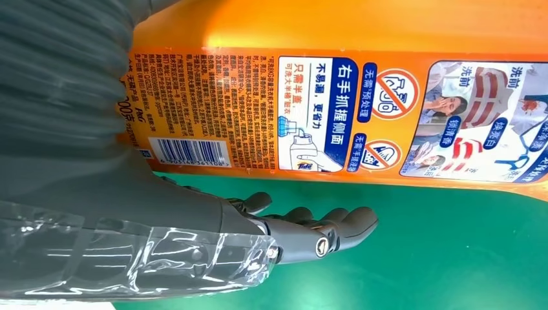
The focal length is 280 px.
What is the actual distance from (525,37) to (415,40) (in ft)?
0.114

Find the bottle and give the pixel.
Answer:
(335, 96)

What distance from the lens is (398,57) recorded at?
0.095m

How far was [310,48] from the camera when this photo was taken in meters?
0.097

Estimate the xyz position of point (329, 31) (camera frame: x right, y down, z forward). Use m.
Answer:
(0.019, -0.044, 0.096)

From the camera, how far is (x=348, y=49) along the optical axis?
0.095 m

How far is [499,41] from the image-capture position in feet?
0.299

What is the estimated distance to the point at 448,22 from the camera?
0.093 metres

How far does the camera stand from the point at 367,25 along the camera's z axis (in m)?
0.095

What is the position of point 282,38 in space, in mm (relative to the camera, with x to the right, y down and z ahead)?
(3, -42, 97)

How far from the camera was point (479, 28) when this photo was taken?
9.2cm

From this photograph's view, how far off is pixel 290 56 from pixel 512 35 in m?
0.073

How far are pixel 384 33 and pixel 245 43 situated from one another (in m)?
0.048

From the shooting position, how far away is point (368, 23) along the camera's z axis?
9.5 cm
